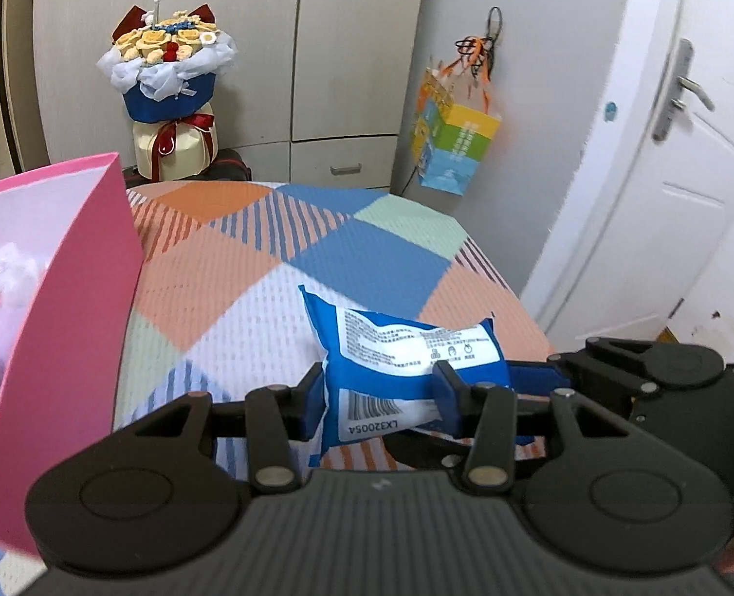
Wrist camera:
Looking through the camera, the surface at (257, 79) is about 78.5 centimeters away.
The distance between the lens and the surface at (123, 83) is 44.2 centimeters.
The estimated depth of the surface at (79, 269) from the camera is 17.0 centimeters.
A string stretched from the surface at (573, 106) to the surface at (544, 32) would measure 16.8 centimeters.
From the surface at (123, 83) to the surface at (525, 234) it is 80.8 centimeters.
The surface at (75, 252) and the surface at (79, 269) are 1.1 centimeters apart.
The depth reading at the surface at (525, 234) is 65.8 centimeters.
